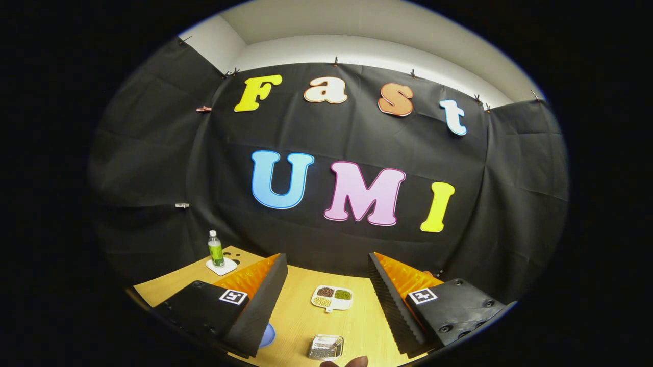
- farther item, the bottle @ (215, 250) vs point (377, 90): Point (377, 90).
- camera depth of the sectioned dish @ (332, 298): 54.0 centimeters.
- point (192, 184) rearward offset from point (219, 269): 25.0 centimeters.
- point (348, 287) depth value: 65.0 centimeters.
- depth reading for point (446, 254): 74.9 centimeters.
- distance the bottle @ (215, 250) to the sectioned dish @ (332, 298): 56.1 centimeters.
- point (375, 93) distance to camera: 73.7 centimeters.
